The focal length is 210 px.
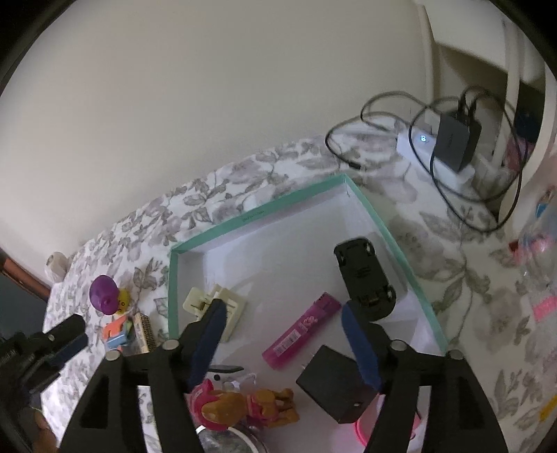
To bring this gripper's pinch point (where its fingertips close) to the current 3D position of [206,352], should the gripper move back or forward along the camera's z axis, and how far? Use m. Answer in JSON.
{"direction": "back", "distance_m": 0.051}

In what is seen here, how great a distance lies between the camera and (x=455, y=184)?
18.5 centimetres

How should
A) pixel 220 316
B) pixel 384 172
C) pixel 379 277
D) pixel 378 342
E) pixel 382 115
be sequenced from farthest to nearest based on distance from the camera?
pixel 382 115 > pixel 384 172 > pixel 379 277 > pixel 220 316 > pixel 378 342

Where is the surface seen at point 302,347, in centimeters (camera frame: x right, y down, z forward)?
(1.8, 8.8, 17.0)

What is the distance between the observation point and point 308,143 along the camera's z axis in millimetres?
328

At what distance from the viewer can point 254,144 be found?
0.38m

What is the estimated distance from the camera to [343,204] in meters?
0.23

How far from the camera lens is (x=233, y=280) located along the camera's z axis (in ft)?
0.75

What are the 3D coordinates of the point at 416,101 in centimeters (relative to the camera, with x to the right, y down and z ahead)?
(27.2, -29.3, 29.7)

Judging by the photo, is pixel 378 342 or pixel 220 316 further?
pixel 220 316

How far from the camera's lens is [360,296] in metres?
0.15

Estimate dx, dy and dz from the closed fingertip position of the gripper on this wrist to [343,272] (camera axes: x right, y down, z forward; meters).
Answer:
(0.049, -0.014, 0.042)

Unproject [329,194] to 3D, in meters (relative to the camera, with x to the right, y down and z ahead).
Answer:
(0.055, -0.059, 0.239)

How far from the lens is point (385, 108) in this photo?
0.32 m

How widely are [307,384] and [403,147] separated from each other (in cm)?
30.0

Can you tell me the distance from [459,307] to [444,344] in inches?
2.15

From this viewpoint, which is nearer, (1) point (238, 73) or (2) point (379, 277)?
(2) point (379, 277)

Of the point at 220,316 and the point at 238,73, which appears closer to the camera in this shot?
the point at 220,316

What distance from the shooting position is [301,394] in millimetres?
149

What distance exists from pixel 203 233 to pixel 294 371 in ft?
0.60

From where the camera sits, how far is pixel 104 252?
38.9 cm

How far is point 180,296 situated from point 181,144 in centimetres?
29.6

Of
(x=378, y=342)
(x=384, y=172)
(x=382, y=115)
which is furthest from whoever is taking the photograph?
(x=382, y=115)

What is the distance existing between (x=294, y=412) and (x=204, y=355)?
0.352 ft

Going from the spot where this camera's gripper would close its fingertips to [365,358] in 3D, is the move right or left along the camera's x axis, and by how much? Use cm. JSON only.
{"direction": "right", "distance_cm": 3.3}

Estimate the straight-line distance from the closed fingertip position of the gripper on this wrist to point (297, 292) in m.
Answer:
0.07

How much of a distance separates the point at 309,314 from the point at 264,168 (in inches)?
9.50
